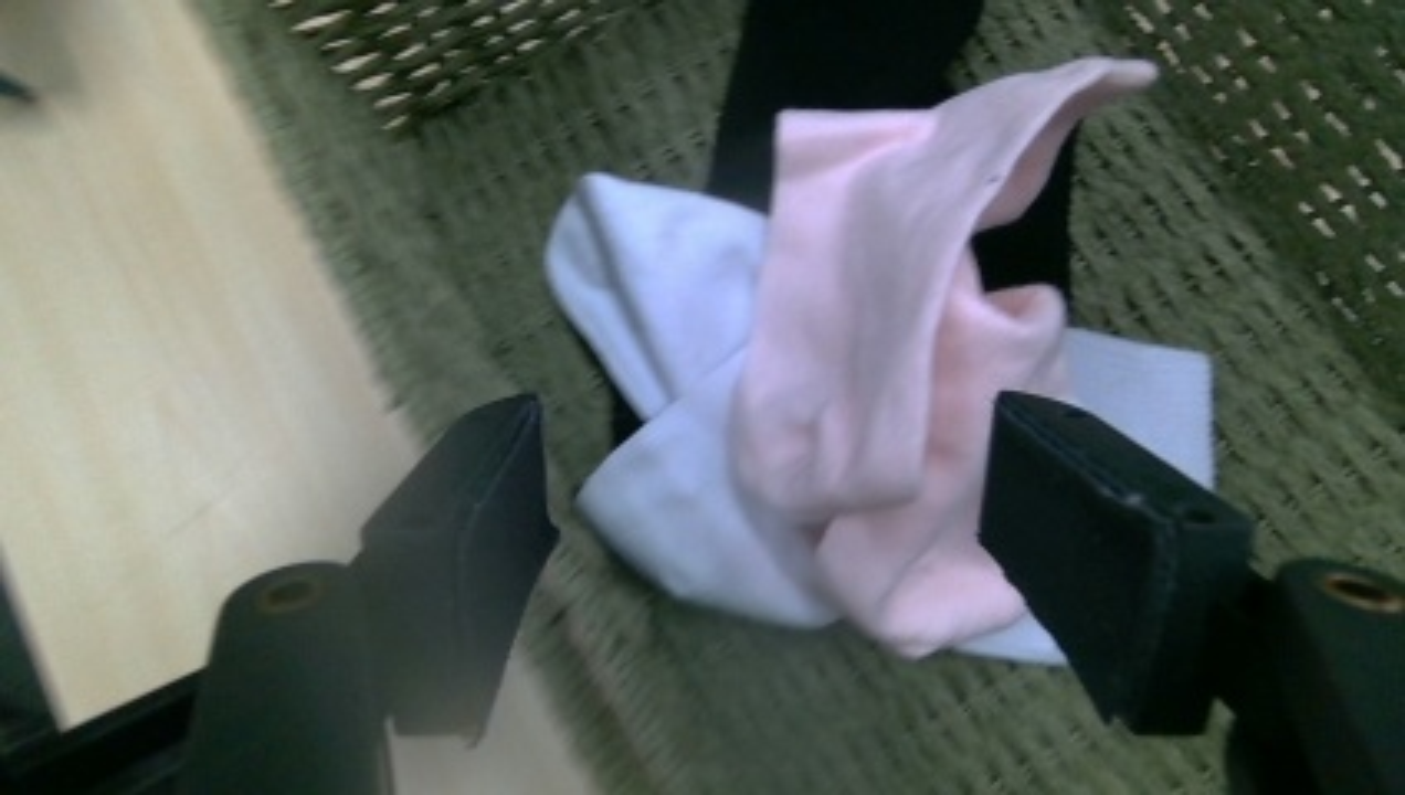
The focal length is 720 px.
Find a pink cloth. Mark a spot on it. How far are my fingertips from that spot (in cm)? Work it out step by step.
Where the fingertips would meet: at (758, 438), depth: about 11.2 cm
Pink cloth: at (886, 356), depth: about 17.8 cm
Ahead = object depth - fingertip depth = 17.8 - 11.2 = 6.6 cm
Right of the fingertips: about 3.7 cm
Down from the fingertips: about -1.7 cm
Distance = sqrt(ahead^2 + right^2 + down^2) = sqrt(6.6^2 + 3.7^2 + (-1.7)^2) = 7.8 cm
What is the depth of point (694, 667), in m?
0.23
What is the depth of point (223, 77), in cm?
27.7
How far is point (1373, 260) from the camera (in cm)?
22.0
